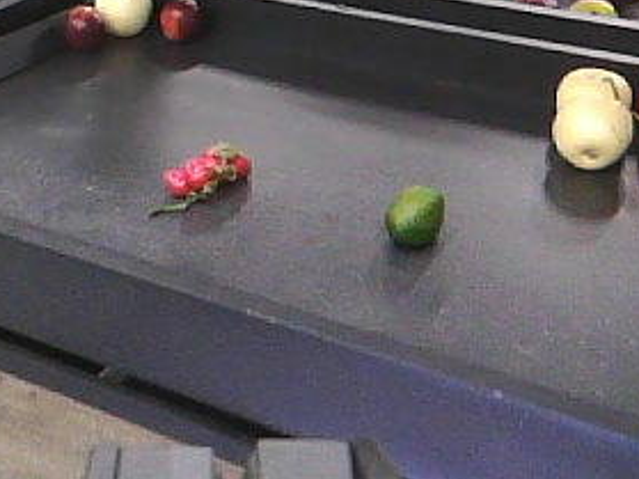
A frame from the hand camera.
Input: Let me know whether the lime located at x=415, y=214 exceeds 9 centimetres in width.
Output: No.
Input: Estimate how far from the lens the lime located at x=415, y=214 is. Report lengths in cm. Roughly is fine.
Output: 104 centimetres from the camera.
